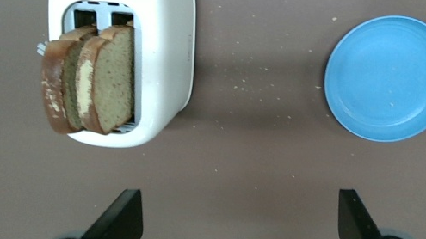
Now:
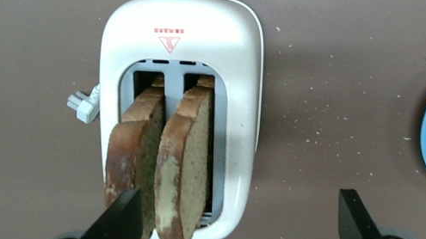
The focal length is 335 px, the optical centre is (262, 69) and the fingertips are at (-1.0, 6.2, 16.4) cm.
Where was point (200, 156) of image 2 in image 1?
[119, 72]
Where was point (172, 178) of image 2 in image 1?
[87, 75]
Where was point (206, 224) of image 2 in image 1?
[129, 130]
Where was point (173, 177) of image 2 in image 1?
[88, 74]
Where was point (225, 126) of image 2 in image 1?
[141, 53]
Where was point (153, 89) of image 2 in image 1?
[90, 26]
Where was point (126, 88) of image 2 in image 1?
[69, 23]
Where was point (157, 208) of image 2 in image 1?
[78, 97]
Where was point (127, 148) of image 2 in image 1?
[57, 54]
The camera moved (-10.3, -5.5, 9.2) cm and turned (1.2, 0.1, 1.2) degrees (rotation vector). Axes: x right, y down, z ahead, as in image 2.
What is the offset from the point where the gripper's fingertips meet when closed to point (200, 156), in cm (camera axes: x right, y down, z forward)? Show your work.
Match in image 1: (119, 72)
Lens distortion: small
Corrected for the turn = (119, 72) rotated by (-1.2, -0.1, -1.2) degrees = (118, 82)
Parallax in x = 118 − 200 = -82 px
Pixels from centre = 118 − 262 = -144 px
Depth = (focal length × move right − pixels from centre × move ahead) ÷ parallax = (335 × (-10.3) − (-144) × 9.2) ÷ (-82) = (-3450.5 − (-1324.8)) ÷ (-82) = -2125.7 ÷ (-82) = 25.9 cm
Right of the camera = (x − centre x) × depth ÷ focal length = (200 − 262) × 25.9 ÷ 335 = -4.8 cm
Down from the camera = (y − centre y) × depth ÷ focal length = (156 − 69) × 25.9 ÷ 335 = 6.7 cm
Offset = (right, down, depth) − fingertips = (-4.8, 6.7, 25.9) − (-1.0, 6.2, 16.4) = (-3.8, 0.5, 9.5) cm
Would the fingertips close on that exact spot? no
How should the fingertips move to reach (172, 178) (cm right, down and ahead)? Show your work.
Match in image 1: (87, 75)
Lens distortion: small
Corrected for the turn = (87, 75) rotated by (-1.2, -0.1, -1.2) degrees = (86, 86)
Parallax in y = 86 − 178 = -92 px
Pixels from centre = 86 − 69 = 17 px
Depth = (focal length × move down − pixels from centre × move ahead) ÷ parallax = (335 × (-5.5) − 17 × 9.2) ÷ (-92) = (-1842.5 − 156.4) ÷ (-92) = -1998.9 ÷ (-92) = 21.7 cm
Right of the camera = (x − centre x) × depth ÷ focal length = (172 − 262) × 21.7 ÷ 335 = -5.8 cm
Down from the camera = (y − centre y) × depth ÷ focal length = (178 − 69) × 21.7 ÷ 335 = 7.1 cm
Offset = (right, down, depth) − fingertips = (-5.8, 7.1, 21.7) − (-1.0, 6.2, 16.4) = (-4.8, 0.9, 5.3) cm
Would the fingertips close on that exact spot? no
